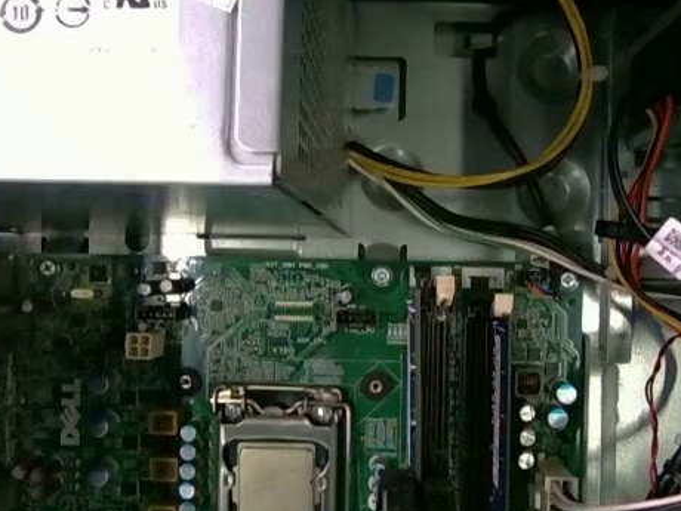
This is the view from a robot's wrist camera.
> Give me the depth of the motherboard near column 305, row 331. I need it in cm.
23.2
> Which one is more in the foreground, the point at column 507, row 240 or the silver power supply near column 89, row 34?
silver power supply near column 89, row 34
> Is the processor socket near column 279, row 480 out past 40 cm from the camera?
No.
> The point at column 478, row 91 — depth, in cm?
23.6
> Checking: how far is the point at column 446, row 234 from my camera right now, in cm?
23.3
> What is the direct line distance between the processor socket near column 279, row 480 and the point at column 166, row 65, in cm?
17.5
